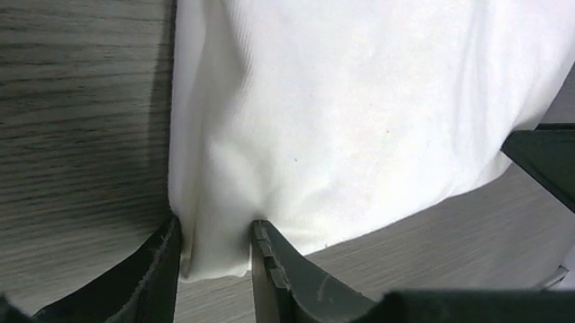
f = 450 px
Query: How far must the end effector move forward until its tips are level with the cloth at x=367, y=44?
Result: 3.8cm.
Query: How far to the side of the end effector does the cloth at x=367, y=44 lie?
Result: Right 4.8cm.
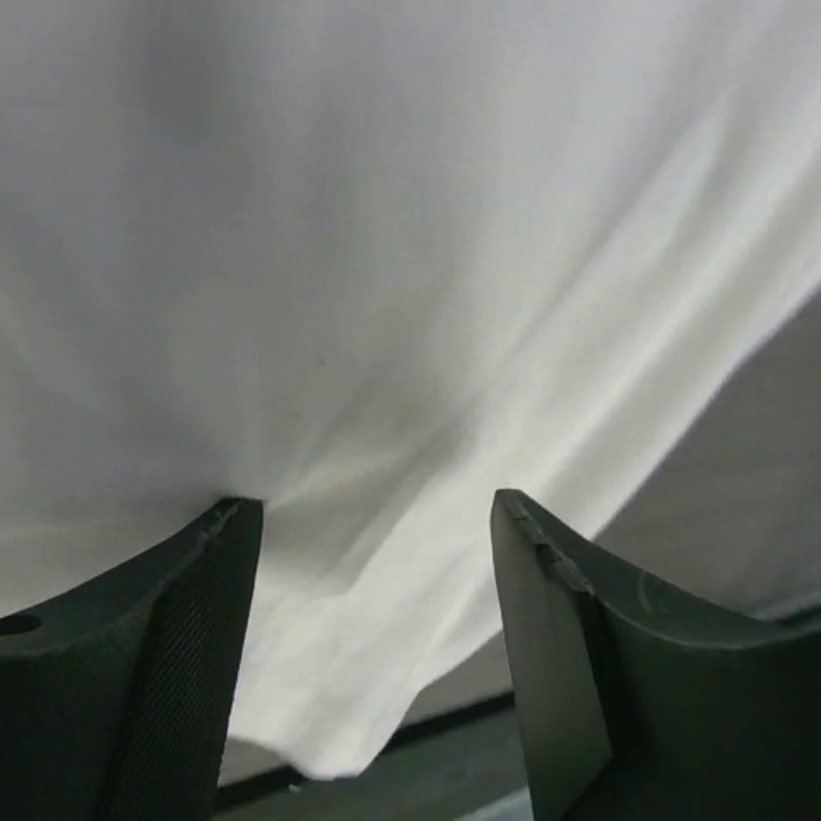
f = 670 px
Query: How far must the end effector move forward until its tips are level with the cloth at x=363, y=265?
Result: 1.8cm.
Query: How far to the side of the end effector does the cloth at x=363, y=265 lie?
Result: Left 0.2cm.
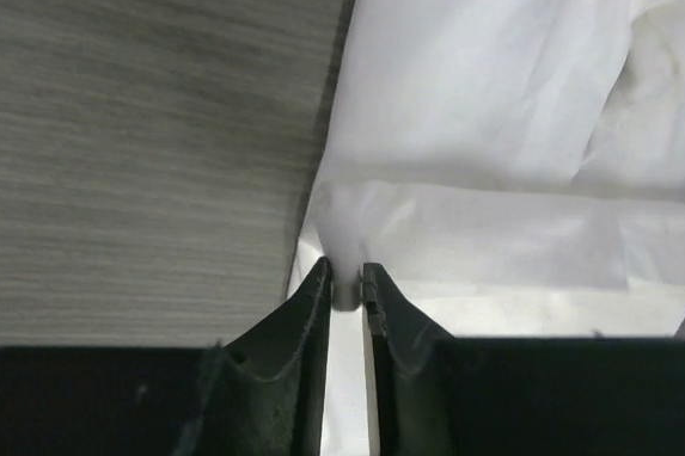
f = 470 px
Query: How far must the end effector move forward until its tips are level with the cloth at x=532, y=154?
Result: 5.1cm.
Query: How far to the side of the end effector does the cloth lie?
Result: Right 7.1cm.
